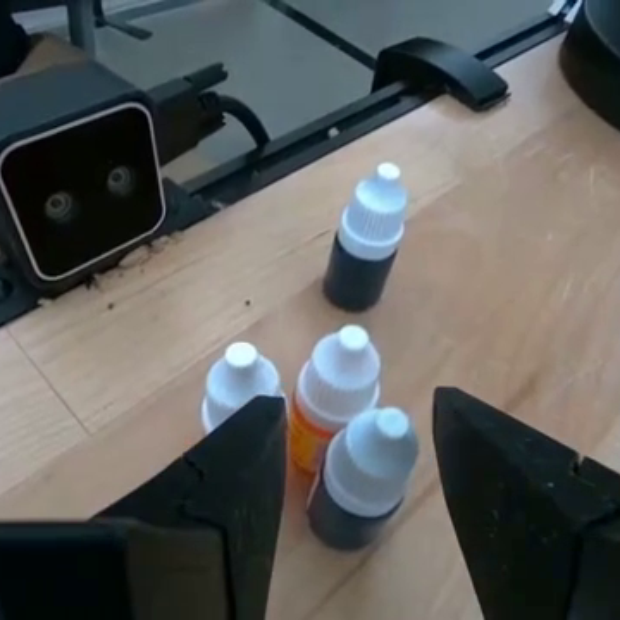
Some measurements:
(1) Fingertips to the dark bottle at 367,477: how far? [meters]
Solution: Approximately 0.013 meters.
